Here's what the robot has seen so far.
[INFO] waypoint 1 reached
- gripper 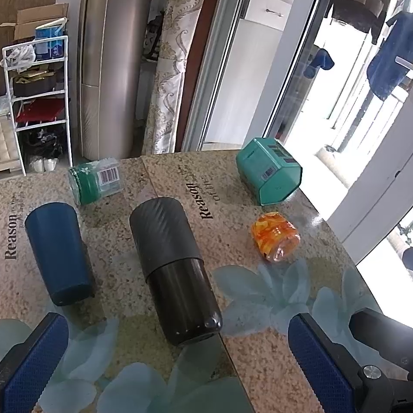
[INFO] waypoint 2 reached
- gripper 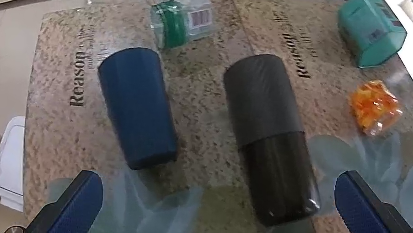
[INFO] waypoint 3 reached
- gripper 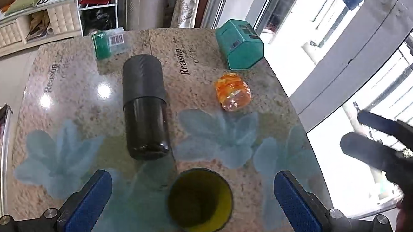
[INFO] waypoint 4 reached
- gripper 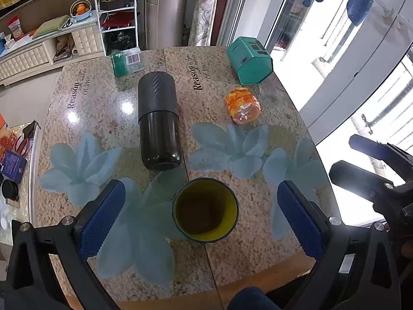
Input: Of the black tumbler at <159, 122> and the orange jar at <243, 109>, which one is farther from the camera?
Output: The orange jar.
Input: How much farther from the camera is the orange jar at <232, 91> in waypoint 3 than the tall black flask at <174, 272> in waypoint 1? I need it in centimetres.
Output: 6.8 cm.
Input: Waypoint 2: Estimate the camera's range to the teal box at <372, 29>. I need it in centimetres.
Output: 38.5 cm.
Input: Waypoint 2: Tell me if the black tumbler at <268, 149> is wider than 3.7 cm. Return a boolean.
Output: True
